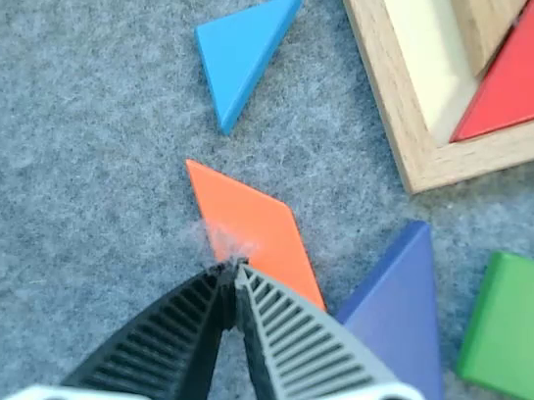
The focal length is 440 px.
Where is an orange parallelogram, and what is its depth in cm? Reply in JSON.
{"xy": [256, 221], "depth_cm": 12.7}
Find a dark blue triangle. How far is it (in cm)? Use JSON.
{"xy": [388, 312], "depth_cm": 11.6}
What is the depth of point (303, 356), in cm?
8.6
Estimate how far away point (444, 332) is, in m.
0.126
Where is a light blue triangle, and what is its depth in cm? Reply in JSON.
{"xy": [238, 42], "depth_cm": 13.4}
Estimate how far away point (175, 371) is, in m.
0.086
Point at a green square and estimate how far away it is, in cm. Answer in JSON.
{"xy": [512, 354], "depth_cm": 11.3}
